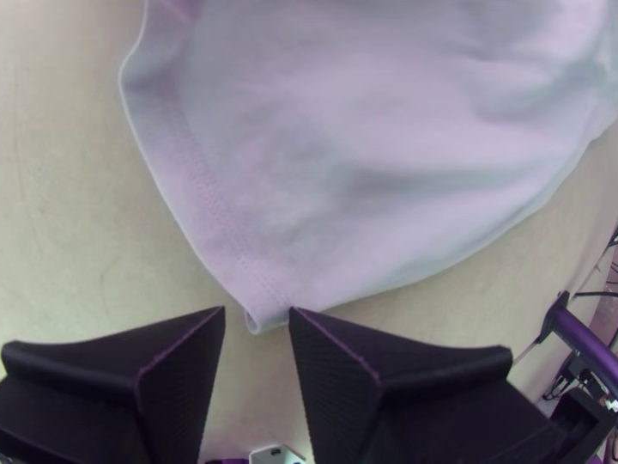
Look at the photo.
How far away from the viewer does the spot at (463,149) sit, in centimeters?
It's roughly 11.3 centimeters from the lens.
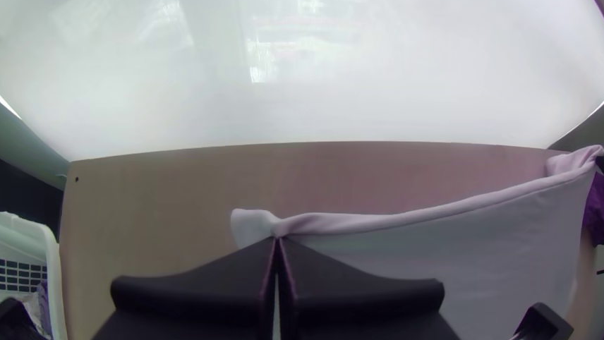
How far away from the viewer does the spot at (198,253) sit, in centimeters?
It's roughly 19.5 centimeters from the lens.
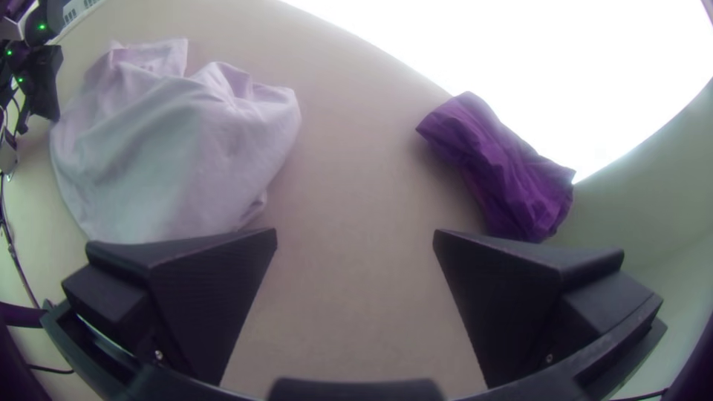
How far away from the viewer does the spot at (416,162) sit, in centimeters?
It's roughly 37.7 centimeters from the lens.
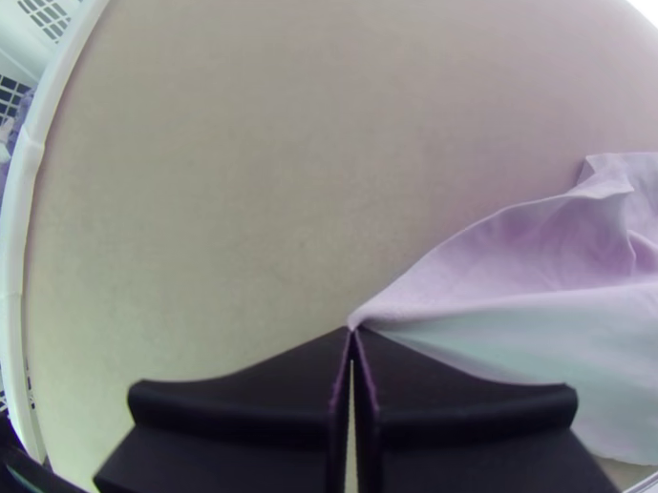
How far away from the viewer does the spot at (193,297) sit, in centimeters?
It's roughly 16.1 centimeters from the lens.
